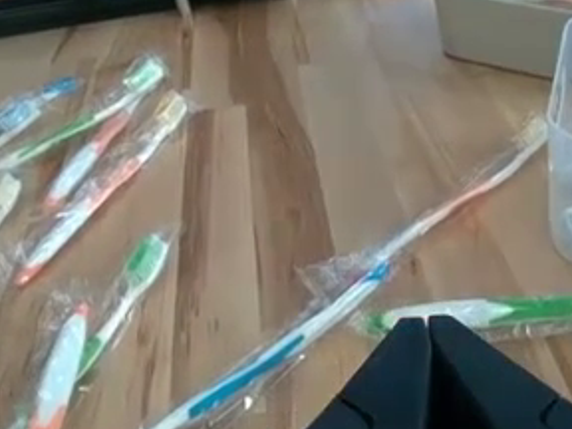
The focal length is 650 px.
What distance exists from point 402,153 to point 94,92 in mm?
275

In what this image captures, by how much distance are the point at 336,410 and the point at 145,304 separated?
29.4cm

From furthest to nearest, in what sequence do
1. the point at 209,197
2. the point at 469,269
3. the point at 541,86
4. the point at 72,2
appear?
1. the point at 72,2
2. the point at 541,86
3. the point at 209,197
4. the point at 469,269

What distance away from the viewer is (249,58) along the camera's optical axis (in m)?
0.563

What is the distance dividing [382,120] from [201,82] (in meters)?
0.166

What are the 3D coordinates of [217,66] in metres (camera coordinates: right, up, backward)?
(-0.055, 0.125, -0.562)

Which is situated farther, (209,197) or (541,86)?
(541,86)

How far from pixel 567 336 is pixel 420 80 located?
0.261 metres

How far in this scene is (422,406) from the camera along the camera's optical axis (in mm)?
70

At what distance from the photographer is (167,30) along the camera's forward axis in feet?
2.095

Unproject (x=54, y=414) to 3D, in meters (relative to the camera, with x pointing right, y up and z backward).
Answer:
(-0.099, -0.087, -0.293)

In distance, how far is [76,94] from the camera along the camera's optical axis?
1.823 feet

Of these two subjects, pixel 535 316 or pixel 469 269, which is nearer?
pixel 535 316

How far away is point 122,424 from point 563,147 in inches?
10.33

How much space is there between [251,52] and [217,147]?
145 millimetres

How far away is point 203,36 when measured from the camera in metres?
0.614

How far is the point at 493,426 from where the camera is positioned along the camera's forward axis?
65mm

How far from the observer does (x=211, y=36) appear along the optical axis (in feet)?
2.005

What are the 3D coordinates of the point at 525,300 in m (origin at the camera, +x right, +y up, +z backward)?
(0.116, -0.042, -0.299)

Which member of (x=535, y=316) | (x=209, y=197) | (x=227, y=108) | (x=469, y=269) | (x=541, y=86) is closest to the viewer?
(x=535, y=316)

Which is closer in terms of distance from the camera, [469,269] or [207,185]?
[469,269]

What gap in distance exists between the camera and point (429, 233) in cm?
35.5

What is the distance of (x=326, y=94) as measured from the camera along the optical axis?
1.629ft
